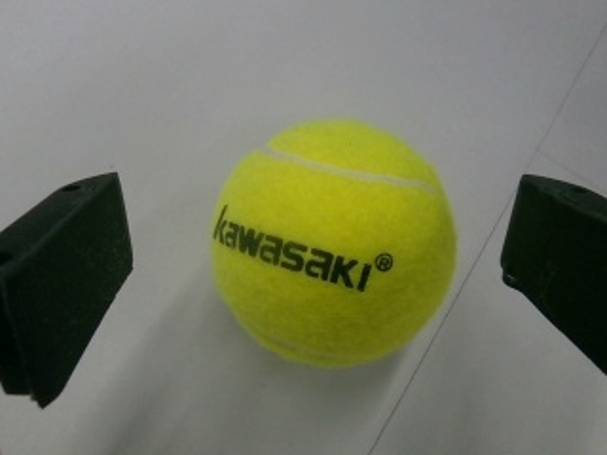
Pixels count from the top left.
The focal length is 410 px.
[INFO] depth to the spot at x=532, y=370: 14.6 centimetres
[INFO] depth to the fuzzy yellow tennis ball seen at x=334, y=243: 8.5 centimetres
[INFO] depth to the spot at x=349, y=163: 9.1 centimetres
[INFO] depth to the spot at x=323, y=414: 13.0 centimetres
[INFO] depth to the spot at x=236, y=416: 12.5 centimetres
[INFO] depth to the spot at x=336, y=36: 19.0 centimetres
